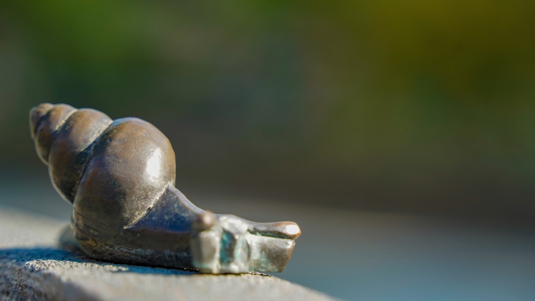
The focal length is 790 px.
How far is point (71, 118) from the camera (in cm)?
23.7
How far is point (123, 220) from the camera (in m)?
0.21
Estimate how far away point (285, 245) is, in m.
0.22
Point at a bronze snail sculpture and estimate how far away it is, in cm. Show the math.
Location: (143, 199)
Endpoints: (30, 124), (282, 270)
Apparent size = sqrt((282 - 30)^2 + (270 - 124)^2) = 291 px
Physical size ≈ 8.0 cm
Distance from the camera = focal length * physical size / apparent size = 790 * 8.0 / 291 = 21.7 cm
